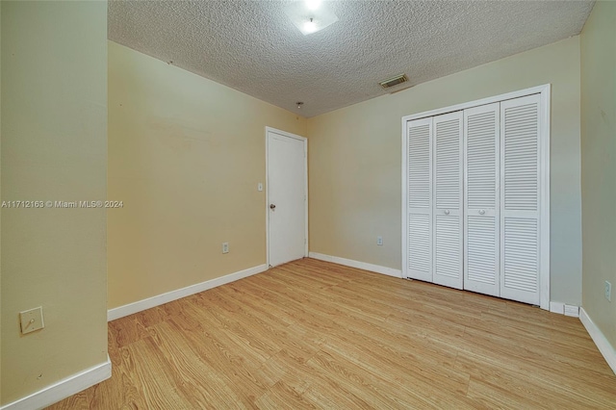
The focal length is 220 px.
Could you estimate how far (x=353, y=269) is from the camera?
326cm

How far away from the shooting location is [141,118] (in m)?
2.13

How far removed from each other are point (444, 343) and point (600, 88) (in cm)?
212

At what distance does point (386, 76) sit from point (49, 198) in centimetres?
303

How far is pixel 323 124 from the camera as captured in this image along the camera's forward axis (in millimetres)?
3736

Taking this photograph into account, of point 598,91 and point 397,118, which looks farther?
point 397,118

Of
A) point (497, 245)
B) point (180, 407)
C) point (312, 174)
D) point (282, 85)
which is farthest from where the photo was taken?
point (312, 174)

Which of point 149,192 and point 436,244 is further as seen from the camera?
point 436,244

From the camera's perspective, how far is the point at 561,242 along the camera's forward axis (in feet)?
6.55

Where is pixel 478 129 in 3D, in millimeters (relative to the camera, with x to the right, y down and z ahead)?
(1817, -804, 2377)

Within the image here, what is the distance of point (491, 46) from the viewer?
2.05 m

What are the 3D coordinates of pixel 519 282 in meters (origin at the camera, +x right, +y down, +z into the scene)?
(2.06, 0.76, 2.18)

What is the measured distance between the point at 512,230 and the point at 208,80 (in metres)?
3.64

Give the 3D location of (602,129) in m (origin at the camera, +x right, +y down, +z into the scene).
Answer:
(2.04, -0.52, 1.55)

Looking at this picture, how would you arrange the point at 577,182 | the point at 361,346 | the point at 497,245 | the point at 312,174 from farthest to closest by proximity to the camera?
the point at 312,174 > the point at 497,245 > the point at 577,182 > the point at 361,346

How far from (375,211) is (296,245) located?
143 centimetres

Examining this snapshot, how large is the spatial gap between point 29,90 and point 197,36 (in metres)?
1.25

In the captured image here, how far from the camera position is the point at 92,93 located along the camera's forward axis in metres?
1.29

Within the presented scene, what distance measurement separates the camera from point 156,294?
2.21m

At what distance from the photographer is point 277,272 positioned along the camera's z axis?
3145mm

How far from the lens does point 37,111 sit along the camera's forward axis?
44.9 inches

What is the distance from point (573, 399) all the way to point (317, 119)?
12.6 ft
